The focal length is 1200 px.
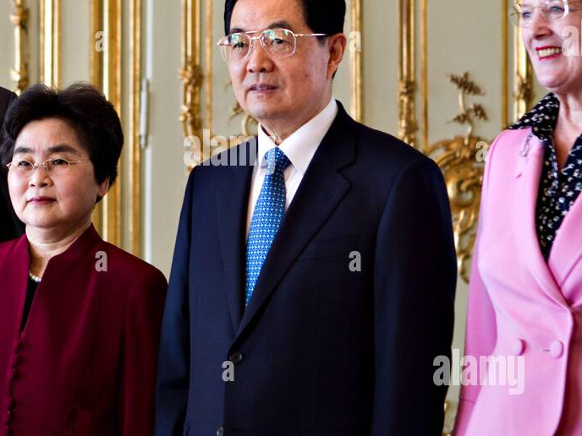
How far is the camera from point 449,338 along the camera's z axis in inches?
80.1

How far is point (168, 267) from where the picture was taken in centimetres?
458

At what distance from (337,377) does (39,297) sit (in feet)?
1.89

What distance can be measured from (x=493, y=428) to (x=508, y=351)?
0.43 feet

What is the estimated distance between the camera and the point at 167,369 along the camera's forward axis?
2.15 m

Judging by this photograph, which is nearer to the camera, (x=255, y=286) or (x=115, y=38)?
(x=255, y=286)

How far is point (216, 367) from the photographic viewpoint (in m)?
2.06

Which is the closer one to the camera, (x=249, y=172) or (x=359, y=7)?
(x=249, y=172)

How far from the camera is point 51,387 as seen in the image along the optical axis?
83.3 inches

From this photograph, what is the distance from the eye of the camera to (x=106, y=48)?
4535 millimetres

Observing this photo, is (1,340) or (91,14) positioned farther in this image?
(91,14)

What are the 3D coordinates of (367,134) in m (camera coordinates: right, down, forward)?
(0.14, -0.15, 2.14)

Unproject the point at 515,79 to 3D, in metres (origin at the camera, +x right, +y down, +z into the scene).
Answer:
(0.87, -0.54, 4.70)

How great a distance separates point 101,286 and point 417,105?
2659 mm

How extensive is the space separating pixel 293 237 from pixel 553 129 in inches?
18.9

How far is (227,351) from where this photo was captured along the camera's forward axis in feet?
6.72

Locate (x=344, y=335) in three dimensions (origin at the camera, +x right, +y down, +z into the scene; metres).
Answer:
(0.09, 0.20, 2.01)

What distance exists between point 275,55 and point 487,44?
274 cm

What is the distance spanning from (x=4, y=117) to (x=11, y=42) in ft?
7.40

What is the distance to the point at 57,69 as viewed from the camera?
14.9ft

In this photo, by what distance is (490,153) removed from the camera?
2168mm
